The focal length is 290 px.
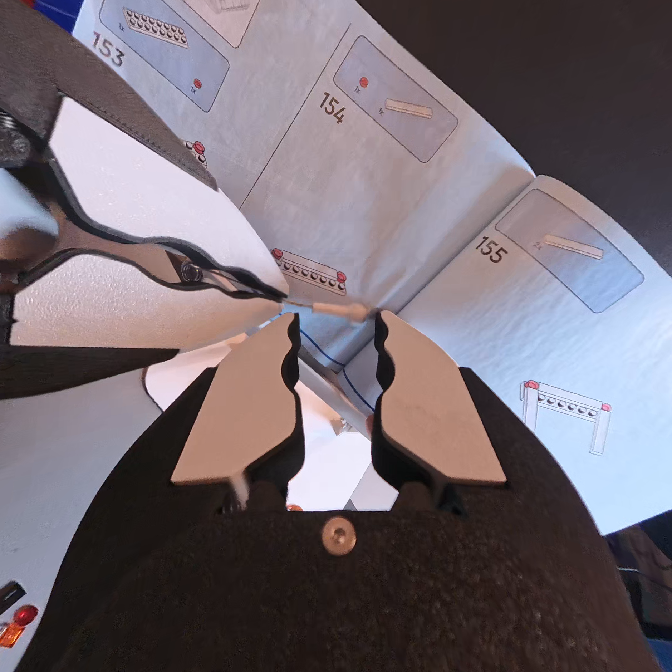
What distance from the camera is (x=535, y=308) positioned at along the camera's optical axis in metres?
0.110

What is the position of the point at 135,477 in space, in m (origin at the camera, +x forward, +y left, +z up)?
(0.063, 0.043, -0.031)

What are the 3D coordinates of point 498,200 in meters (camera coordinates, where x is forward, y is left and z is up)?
(0.116, -0.066, 0.055)

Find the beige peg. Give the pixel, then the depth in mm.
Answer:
(337, 310), 143 mm

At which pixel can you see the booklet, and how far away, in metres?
[367,194], 0.134 metres

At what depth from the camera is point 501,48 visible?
0.112 m

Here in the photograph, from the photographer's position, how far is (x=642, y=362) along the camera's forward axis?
0.336ft

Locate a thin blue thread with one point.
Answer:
[322,349]

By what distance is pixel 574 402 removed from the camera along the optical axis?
0.112m

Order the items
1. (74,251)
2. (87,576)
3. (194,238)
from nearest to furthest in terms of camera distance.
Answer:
(87,576) < (74,251) < (194,238)

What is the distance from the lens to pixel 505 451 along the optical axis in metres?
0.067

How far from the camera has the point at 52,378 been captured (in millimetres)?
79

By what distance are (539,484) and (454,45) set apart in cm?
16.4

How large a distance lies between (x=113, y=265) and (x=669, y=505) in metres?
0.215

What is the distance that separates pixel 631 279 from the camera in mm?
98

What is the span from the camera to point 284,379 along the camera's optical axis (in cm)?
9.0

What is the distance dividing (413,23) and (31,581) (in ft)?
1.164

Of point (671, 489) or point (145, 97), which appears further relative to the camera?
point (145, 97)

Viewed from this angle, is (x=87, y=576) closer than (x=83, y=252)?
Yes

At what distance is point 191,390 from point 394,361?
2.49 inches
